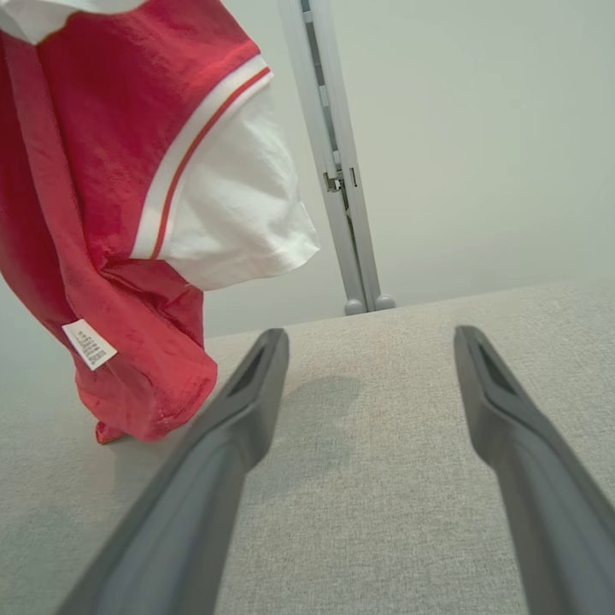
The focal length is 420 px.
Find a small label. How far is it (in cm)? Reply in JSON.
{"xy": [90, 343], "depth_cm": 23.0}
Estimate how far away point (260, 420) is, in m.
0.085
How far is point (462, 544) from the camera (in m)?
0.230
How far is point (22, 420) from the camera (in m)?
0.436
